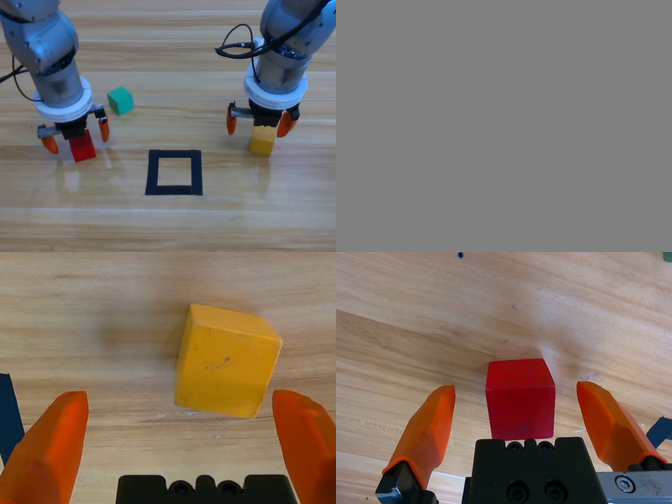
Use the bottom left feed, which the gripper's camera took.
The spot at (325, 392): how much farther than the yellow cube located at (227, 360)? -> About 4.9 cm
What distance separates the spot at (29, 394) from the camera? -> About 19.7 cm
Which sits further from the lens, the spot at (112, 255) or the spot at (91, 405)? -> The spot at (91, 405)
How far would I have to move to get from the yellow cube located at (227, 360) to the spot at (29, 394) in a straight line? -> About 12.0 cm
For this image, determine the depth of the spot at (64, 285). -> About 17.0 cm
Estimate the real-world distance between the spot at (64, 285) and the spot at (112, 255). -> About 2.9 cm
